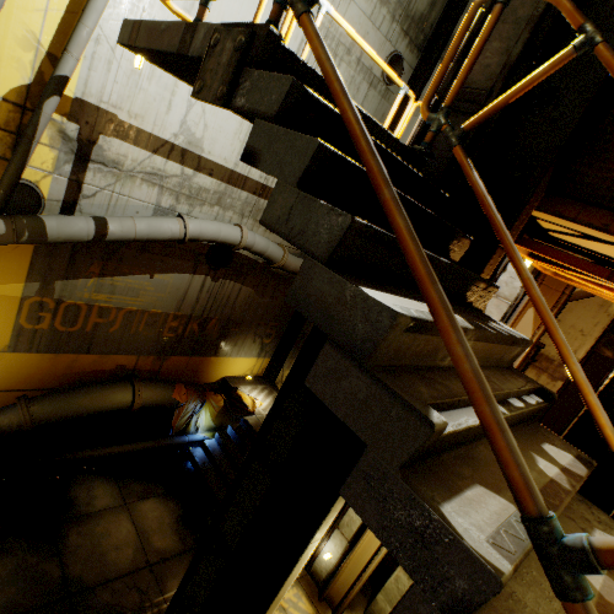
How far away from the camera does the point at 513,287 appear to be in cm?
714

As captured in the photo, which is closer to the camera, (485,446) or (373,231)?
(373,231)

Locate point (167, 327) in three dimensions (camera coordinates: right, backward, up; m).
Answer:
(-3.86, -10.52, -0.56)

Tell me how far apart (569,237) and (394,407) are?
438cm

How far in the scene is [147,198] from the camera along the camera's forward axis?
8.45 meters

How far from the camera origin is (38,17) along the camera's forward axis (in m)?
5.94

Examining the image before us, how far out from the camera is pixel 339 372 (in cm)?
161

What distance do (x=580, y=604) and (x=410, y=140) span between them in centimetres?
393

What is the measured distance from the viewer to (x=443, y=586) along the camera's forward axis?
4.16 feet

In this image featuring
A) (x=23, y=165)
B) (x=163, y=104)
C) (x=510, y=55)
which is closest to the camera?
(x=510, y=55)

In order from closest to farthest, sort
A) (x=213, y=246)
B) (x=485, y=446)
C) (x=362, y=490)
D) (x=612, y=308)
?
(x=362, y=490) → (x=485, y=446) → (x=612, y=308) → (x=213, y=246)

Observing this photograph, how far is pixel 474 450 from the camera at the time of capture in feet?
6.33

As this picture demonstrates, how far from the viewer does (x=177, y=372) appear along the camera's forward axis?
11.6 meters

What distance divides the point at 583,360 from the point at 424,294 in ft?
28.2

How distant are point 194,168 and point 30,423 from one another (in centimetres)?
653

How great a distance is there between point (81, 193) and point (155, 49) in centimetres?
550

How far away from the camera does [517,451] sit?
132cm

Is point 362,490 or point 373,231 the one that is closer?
point 362,490

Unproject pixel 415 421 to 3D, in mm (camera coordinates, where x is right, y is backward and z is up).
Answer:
(368, -1384, -396)

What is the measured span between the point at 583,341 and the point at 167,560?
9.68m

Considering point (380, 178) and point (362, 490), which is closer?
point (362, 490)

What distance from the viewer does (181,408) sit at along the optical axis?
10.6m

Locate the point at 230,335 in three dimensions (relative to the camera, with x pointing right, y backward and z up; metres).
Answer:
(-2.47, -12.25, -0.91)
